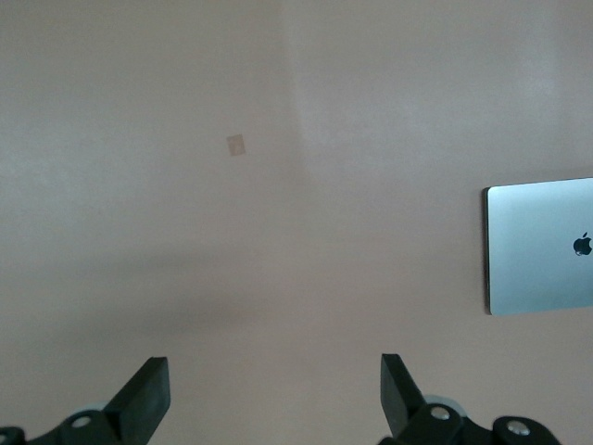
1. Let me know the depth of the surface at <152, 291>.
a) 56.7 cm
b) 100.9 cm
a
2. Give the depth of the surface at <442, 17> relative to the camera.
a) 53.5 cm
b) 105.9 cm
a
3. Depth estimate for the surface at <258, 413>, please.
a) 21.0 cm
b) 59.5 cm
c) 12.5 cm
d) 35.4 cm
b
